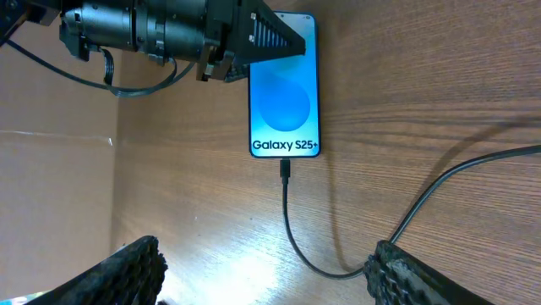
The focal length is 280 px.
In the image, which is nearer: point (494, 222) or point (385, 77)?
point (494, 222)

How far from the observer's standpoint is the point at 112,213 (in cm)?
80.0

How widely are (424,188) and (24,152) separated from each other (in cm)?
85.6

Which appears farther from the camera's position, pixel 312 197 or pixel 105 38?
pixel 312 197

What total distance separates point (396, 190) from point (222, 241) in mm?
272

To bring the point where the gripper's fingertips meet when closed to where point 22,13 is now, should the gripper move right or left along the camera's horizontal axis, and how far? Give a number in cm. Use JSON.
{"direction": "left", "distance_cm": 16.1}

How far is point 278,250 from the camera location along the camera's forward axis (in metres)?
0.333

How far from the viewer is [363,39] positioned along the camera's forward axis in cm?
26.8

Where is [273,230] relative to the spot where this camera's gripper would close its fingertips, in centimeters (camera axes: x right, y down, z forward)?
(0.7, 6.2, 24.6)

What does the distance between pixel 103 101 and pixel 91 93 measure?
0.034m

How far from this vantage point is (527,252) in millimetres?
178

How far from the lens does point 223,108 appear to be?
0.429m

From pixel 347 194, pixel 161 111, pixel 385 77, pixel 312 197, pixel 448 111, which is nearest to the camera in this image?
pixel 448 111

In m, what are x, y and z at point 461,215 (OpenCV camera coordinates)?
(0.145, 0.048, 0.204)

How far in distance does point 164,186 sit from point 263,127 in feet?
1.183

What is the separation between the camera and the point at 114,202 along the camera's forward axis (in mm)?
793

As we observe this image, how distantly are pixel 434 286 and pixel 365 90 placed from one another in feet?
0.751

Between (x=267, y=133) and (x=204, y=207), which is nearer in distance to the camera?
(x=267, y=133)

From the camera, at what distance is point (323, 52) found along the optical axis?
0.301 metres

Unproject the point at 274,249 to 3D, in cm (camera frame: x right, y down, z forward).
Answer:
(0.8, 12.0, 33.8)

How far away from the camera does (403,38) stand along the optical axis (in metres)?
0.241

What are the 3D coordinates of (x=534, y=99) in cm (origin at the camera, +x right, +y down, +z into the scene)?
(17.6, -3.4, 18.0)

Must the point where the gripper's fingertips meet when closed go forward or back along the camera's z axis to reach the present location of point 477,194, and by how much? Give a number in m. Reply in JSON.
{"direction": "forward", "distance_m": 0.103}

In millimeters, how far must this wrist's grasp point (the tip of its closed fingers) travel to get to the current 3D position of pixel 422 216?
181

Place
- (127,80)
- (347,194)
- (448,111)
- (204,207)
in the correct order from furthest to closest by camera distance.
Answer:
(127,80), (204,207), (347,194), (448,111)

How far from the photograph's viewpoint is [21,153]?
2.191 ft

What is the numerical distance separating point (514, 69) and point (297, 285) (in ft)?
0.913
